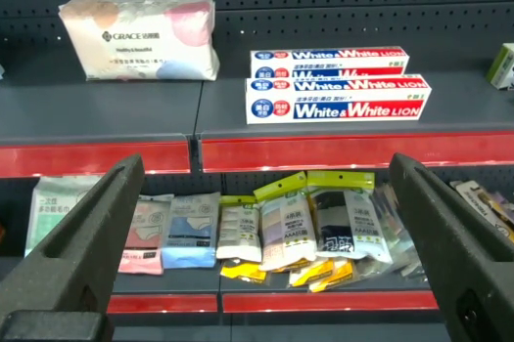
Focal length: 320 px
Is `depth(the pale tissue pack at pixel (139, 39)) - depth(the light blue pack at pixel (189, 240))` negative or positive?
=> negative
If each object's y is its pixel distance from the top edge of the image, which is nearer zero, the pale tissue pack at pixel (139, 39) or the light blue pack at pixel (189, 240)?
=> the pale tissue pack
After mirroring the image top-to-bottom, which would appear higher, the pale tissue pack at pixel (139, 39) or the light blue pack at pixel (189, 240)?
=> the light blue pack
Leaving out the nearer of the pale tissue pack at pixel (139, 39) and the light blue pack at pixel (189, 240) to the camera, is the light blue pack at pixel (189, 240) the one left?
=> yes
